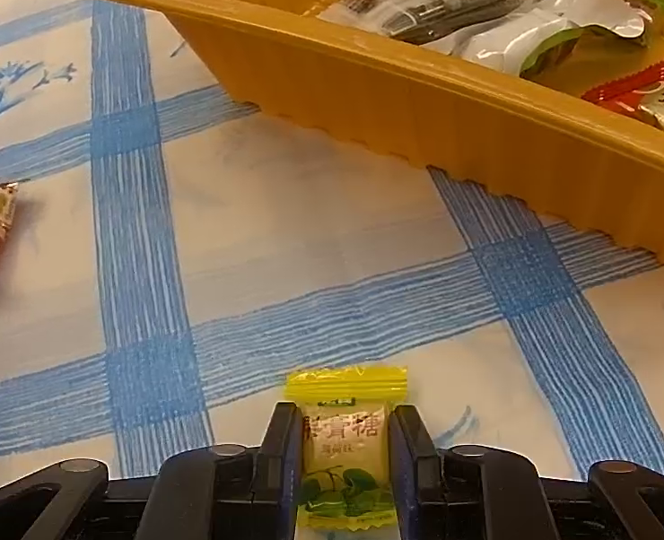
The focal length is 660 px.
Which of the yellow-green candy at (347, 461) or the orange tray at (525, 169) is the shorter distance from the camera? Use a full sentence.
Comparing the yellow-green candy at (347, 461) and the orange tray at (525, 169), the smaller distance from the camera belongs to the yellow-green candy.

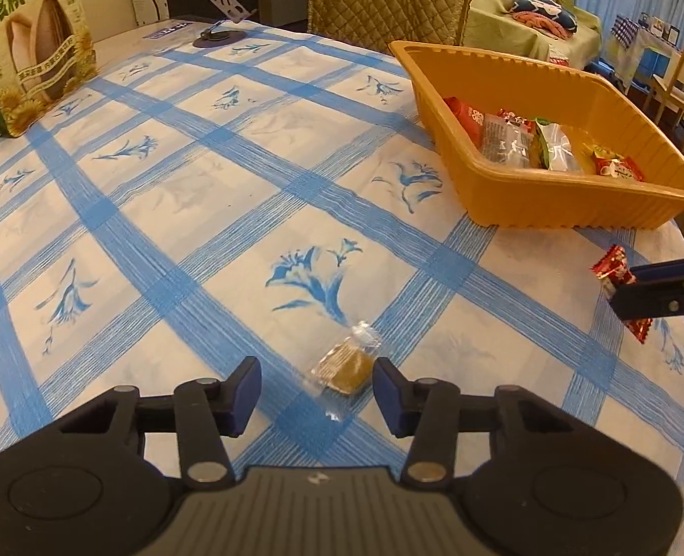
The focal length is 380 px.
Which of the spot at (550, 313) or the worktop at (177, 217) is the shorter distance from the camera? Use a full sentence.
Comparing the spot at (550, 313) and the worktop at (177, 217), the smaller distance from the camera belongs to the spot at (550, 313).

